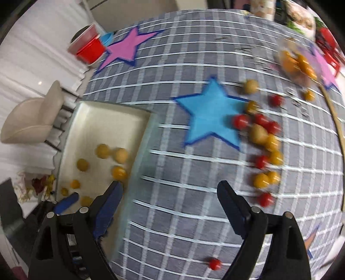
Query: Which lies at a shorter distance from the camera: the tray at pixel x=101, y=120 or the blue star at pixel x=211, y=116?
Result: The blue star.
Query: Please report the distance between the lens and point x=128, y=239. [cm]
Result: 19.2cm.
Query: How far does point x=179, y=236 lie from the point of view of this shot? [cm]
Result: 17.2cm.
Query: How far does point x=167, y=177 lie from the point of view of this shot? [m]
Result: 0.194m.
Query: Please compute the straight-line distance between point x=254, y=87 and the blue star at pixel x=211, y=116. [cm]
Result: 8.6cm.
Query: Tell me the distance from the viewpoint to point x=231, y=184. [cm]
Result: 16.7cm.
